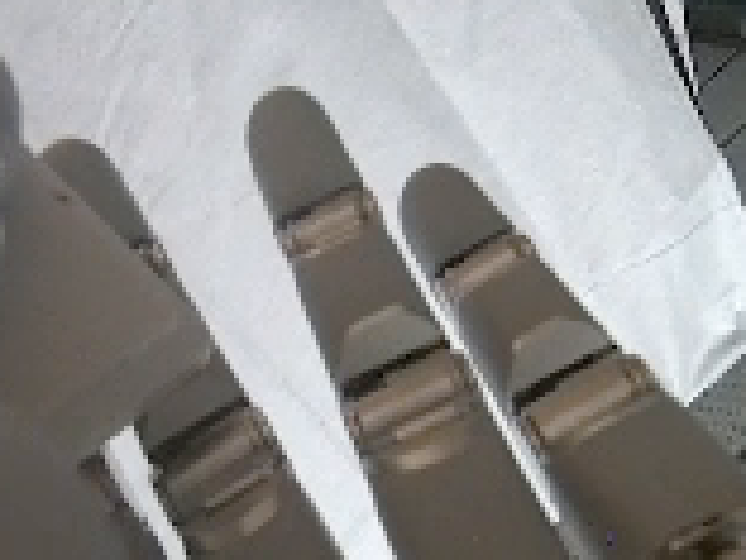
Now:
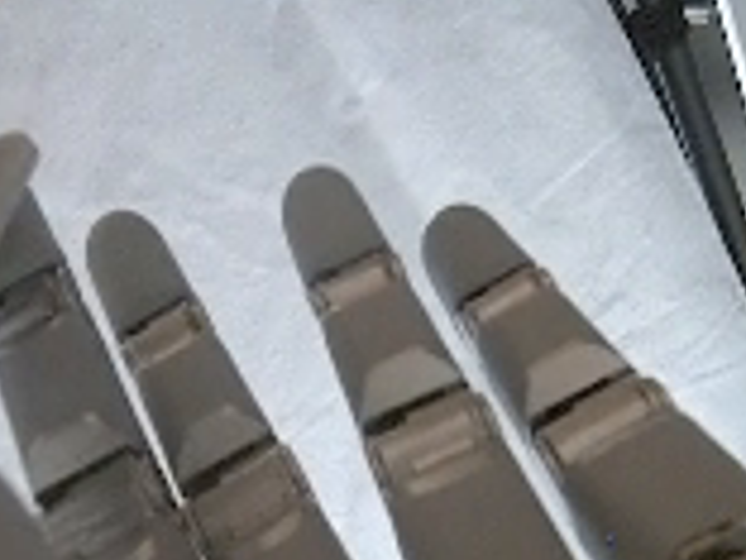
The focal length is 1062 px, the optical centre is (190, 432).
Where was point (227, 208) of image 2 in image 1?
out of view
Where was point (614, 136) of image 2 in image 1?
out of view
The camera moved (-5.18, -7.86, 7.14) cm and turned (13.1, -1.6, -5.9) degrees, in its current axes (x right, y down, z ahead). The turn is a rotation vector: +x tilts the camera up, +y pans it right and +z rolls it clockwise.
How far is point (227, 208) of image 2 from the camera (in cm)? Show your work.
Same point in image 1: out of view, so can't triangulate
Depth ≈ 52.2 cm
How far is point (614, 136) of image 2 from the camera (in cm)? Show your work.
Same point in image 1: out of view, so can't triangulate
Depth ≈ 57.4 cm
